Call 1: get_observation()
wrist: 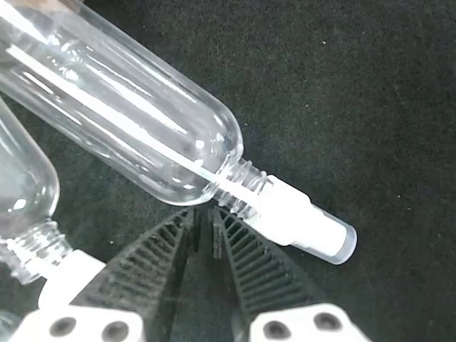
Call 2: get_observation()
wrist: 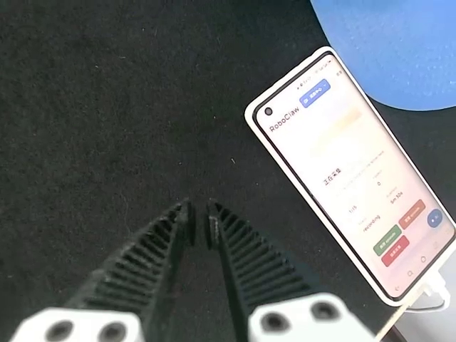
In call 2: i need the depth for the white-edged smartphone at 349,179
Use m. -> around 0.209 meters
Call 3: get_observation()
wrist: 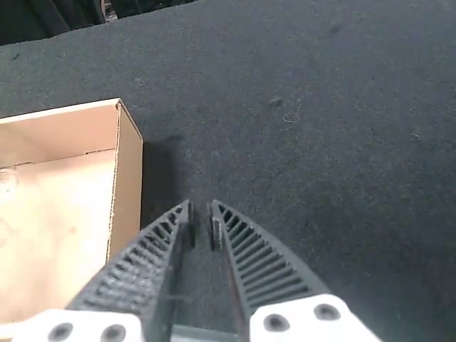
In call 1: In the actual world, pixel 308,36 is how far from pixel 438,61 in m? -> around 0.064 meters
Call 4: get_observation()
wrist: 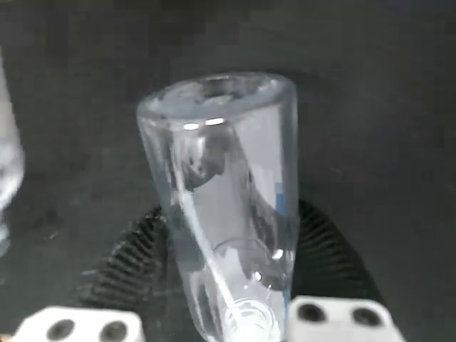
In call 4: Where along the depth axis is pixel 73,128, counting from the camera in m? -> around 0.119 meters
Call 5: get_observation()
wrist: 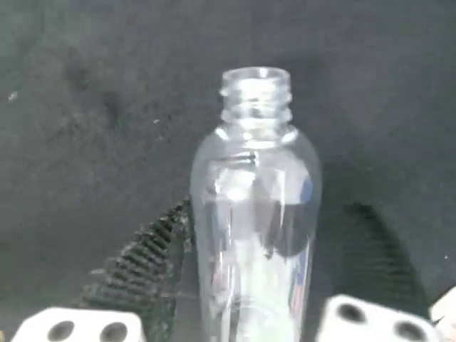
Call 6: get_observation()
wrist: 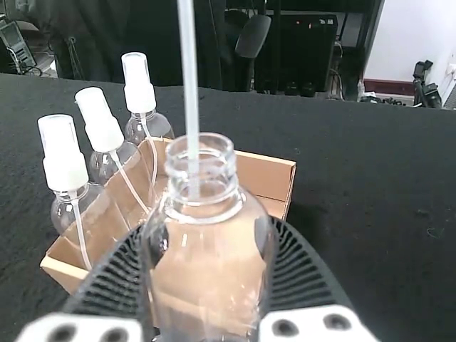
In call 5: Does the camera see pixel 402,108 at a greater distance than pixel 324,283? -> no
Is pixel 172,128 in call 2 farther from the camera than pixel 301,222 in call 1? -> yes
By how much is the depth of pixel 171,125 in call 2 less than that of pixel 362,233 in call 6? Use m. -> 0.087 meters
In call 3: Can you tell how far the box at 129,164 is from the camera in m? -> around 0.207 meters
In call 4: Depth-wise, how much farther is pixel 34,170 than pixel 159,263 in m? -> around 0.028 meters
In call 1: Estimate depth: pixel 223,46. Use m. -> around 0.152 meters
